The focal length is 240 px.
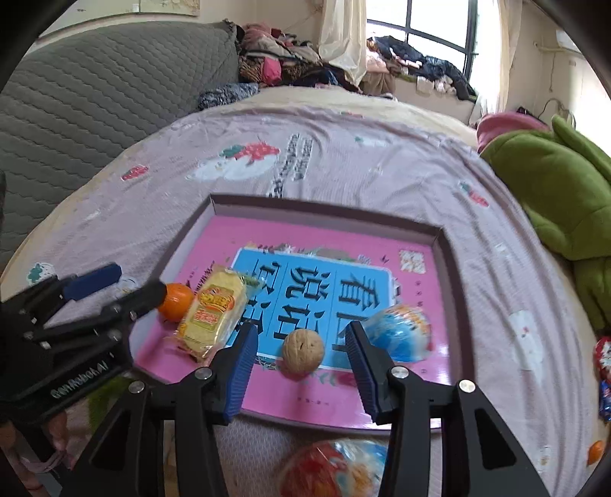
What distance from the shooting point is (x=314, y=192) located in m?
0.33

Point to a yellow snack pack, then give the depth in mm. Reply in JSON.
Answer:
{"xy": [214, 308], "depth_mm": 181}

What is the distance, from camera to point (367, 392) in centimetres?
7.5

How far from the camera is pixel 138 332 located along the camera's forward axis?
0.571 feet

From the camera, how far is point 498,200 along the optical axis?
0.35 metres

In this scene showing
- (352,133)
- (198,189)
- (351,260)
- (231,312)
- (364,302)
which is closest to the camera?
(231,312)

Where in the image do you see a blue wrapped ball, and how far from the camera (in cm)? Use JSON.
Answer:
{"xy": [401, 337], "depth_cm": 13.7}

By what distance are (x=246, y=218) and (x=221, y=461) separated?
264 mm

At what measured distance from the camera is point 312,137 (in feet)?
1.52

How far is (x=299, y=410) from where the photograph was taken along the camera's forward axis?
0.502 ft

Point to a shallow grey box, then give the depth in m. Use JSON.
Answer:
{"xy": [447, 267], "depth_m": 0.226}

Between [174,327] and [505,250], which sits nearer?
[174,327]

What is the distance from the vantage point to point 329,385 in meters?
0.17

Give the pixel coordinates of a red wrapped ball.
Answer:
[336,468]

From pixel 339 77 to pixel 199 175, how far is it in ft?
6.17

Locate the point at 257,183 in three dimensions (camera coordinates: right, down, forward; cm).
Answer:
(-7.1, -12.9, 34.1)

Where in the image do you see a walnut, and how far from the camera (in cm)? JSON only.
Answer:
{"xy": [304, 350], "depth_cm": 16.2}

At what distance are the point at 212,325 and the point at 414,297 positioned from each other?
0.626 ft

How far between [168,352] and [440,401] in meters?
0.20

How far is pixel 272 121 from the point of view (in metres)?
0.55

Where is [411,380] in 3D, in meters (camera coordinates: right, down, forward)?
(0.037, 0.039, 0.069)

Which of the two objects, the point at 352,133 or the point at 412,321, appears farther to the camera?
the point at 352,133

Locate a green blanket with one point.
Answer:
(554, 183)
